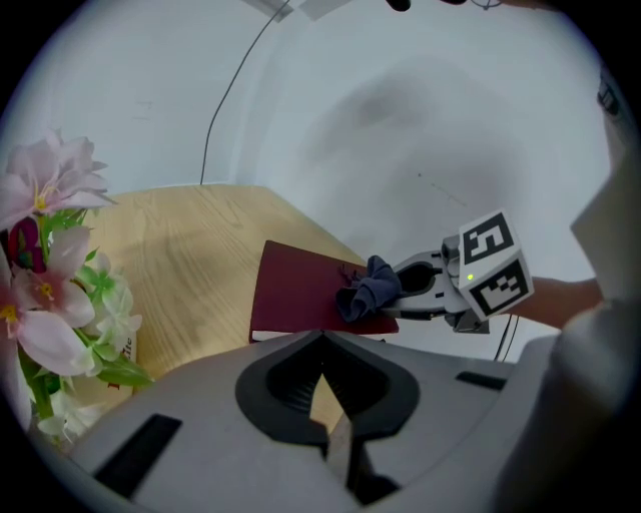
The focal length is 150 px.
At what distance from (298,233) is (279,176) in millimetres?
308

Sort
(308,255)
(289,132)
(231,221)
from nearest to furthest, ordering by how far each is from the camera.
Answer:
(308,255) → (231,221) → (289,132)

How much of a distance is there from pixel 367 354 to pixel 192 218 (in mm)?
378

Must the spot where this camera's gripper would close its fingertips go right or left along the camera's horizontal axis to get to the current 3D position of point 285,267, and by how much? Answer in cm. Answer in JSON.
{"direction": "left", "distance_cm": 5.9}

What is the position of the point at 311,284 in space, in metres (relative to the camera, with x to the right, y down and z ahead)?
(-0.013, 0.040, 0.212)

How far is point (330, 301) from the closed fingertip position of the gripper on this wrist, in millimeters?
91

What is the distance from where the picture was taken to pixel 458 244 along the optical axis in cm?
13.8

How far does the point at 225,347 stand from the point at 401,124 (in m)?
0.548

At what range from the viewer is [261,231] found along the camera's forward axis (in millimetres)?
337

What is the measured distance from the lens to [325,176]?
17.58 inches

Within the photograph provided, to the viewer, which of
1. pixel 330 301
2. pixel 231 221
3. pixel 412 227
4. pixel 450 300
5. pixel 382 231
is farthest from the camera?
pixel 382 231

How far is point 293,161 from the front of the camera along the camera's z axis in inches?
19.29

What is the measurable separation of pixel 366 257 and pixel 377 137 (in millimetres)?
341

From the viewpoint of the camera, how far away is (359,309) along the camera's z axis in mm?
164

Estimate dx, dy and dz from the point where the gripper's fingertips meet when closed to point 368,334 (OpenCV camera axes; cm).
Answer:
(5.5, 5.1, 7.4)

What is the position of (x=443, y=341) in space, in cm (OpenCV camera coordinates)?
(38.2, 26.7, 36.0)

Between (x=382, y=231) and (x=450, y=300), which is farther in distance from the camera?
(x=382, y=231)

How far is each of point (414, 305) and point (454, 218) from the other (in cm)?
28.3

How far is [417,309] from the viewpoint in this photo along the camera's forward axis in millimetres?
157

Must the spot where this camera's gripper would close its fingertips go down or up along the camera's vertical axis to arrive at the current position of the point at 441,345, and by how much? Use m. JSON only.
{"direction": "down", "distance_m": 0.229}

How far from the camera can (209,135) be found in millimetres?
391

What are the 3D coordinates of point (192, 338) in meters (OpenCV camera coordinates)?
(-0.143, 0.092, 0.126)

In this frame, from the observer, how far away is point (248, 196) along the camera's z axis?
45.2cm

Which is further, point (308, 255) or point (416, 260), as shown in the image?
point (308, 255)

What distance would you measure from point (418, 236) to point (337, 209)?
0.249 m

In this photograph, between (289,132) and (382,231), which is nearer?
(382,231)

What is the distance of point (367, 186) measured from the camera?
387mm
